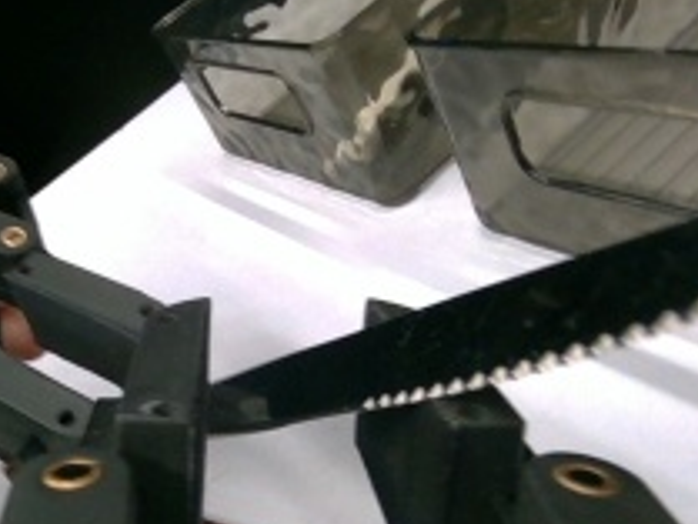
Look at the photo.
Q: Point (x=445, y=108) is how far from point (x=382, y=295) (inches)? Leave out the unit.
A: 2.7
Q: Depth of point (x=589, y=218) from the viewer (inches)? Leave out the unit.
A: 8.9
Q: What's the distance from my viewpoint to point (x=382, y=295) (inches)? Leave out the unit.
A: 10.6
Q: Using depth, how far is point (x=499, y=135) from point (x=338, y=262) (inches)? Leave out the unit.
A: 3.5
